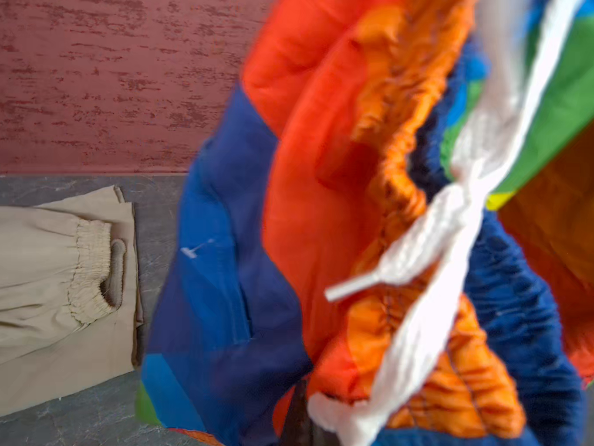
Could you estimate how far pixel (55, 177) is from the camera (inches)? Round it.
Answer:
24 in
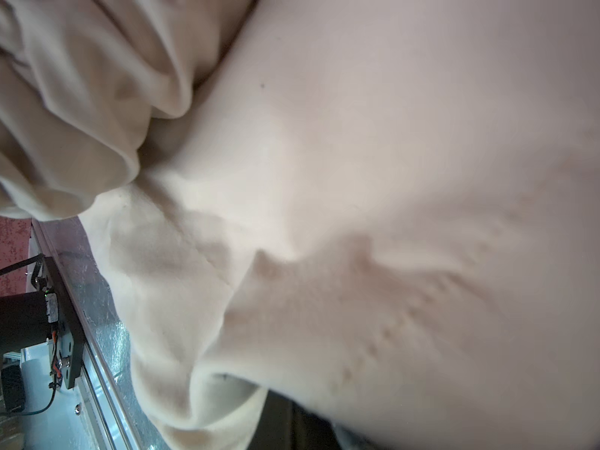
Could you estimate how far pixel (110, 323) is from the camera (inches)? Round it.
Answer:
9 in
